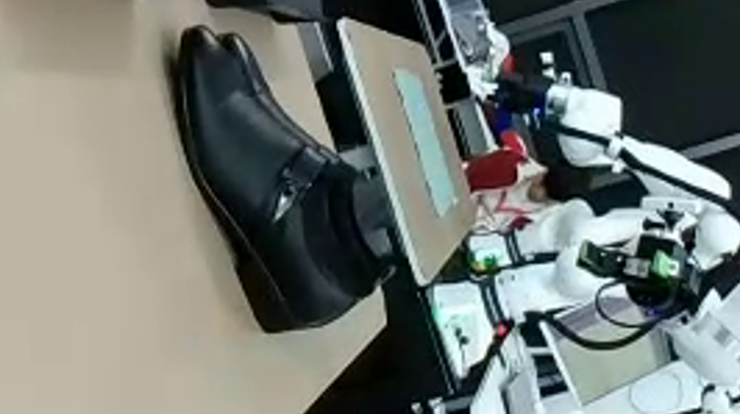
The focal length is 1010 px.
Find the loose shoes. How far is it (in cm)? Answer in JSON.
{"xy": [271, 176], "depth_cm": 80.6}
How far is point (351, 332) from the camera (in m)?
1.091
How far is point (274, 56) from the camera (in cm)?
111.3
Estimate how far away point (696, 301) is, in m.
1.280
